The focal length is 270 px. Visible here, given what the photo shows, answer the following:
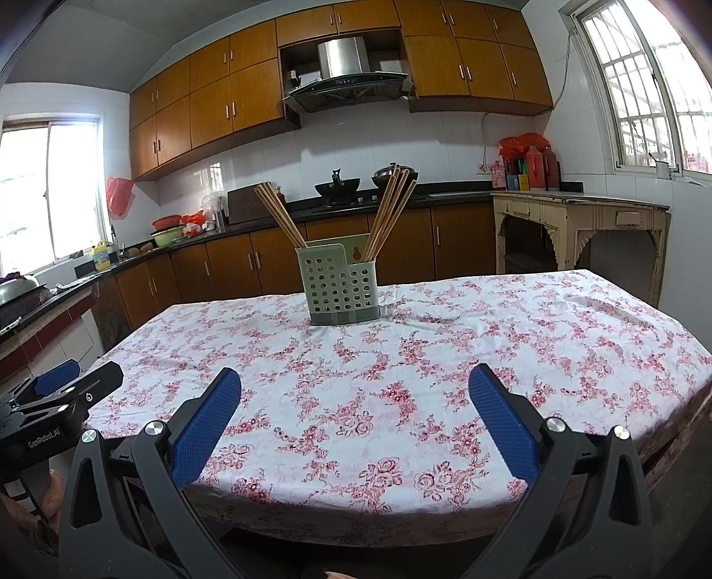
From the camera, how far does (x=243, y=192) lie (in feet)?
6.813

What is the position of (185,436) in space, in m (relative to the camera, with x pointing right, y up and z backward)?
(-0.052, -0.045, -0.064)

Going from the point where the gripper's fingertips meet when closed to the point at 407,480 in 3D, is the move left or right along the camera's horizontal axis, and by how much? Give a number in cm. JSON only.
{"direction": "right", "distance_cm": 4.3}

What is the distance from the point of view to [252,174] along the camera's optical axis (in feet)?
6.805

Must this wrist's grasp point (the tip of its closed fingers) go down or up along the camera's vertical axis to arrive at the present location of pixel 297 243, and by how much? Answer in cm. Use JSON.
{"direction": "up", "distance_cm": 11.3}

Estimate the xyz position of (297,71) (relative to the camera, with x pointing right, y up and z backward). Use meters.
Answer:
(-0.485, 1.811, -1.720)

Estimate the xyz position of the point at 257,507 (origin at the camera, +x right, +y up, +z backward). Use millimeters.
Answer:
(-89, -198, -178)

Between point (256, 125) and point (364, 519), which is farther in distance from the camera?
point (256, 125)

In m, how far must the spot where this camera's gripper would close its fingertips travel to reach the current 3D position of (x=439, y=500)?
0.149

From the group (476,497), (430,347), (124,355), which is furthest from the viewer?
(124,355)

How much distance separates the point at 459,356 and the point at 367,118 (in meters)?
2.088

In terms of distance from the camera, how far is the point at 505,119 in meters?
1.726

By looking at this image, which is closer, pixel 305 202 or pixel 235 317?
pixel 235 317

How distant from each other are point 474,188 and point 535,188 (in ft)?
1.702

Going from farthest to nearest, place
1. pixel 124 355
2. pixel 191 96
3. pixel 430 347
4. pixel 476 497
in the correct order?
pixel 191 96
pixel 124 355
pixel 430 347
pixel 476 497

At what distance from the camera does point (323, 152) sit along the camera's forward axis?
1978 mm

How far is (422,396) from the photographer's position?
0.285m

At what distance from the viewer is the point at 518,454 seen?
0.208 ft

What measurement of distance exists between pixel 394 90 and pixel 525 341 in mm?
1968

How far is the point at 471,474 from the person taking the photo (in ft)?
0.588

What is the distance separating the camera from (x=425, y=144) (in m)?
1.887

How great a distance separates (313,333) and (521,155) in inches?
82.11

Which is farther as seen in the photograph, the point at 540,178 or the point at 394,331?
the point at 540,178

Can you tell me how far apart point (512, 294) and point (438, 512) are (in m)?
0.463

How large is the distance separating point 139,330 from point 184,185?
2.222m

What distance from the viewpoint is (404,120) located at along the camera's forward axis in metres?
1.838

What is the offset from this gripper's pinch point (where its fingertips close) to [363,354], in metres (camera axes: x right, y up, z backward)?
(0.010, -0.056, -0.255)
